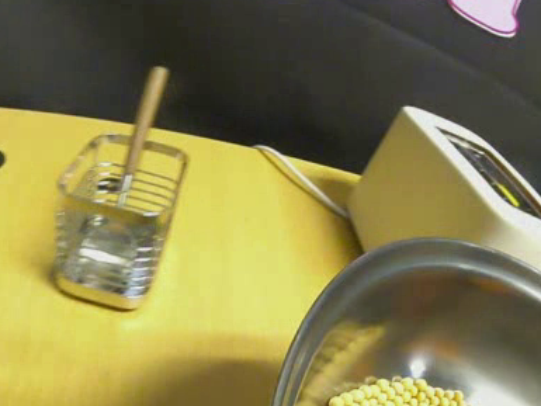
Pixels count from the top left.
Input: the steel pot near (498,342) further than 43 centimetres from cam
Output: No
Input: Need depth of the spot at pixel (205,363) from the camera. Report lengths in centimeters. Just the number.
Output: 29.8
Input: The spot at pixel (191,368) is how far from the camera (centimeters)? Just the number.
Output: 29.0
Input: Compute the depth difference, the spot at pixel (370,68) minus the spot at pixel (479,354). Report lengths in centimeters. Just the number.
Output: 46.5
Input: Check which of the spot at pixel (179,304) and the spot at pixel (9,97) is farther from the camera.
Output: spot at pixel (9,97)
